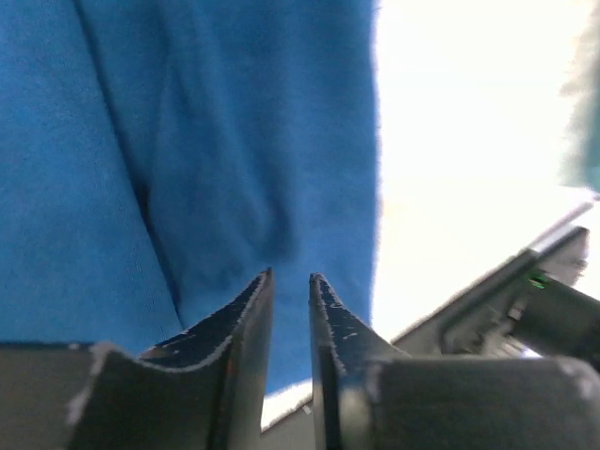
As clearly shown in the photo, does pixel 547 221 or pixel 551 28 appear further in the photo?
pixel 547 221

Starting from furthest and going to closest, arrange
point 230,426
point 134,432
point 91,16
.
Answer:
point 91,16, point 230,426, point 134,432

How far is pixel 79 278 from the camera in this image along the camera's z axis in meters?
0.139

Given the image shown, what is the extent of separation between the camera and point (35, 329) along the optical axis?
13.9cm

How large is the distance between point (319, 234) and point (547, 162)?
212mm

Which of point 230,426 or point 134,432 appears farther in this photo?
point 230,426

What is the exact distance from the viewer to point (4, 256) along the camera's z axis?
0.412ft

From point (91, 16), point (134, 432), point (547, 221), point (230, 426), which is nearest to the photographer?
point (134, 432)

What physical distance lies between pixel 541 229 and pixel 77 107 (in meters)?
0.341

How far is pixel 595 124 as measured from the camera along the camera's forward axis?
1.003 feet

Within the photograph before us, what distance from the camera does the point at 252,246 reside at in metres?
0.162

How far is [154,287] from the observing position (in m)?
0.150

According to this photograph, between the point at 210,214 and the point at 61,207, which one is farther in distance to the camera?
the point at 210,214

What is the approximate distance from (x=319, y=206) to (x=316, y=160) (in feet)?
0.071

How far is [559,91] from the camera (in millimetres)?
264

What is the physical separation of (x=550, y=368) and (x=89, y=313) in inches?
5.98

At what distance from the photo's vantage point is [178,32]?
4.82 inches

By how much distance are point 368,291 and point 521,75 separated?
0.530ft

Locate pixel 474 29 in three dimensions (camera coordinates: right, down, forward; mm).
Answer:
(90, -101, 203)

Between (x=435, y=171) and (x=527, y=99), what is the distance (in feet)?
0.280

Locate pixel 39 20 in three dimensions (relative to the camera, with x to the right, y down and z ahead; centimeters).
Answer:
(-7.0, -5.5, 10.8)

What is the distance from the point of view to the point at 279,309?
0.614 ft

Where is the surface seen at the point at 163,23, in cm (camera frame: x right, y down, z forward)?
(-4.2, -6.2, 12.3)
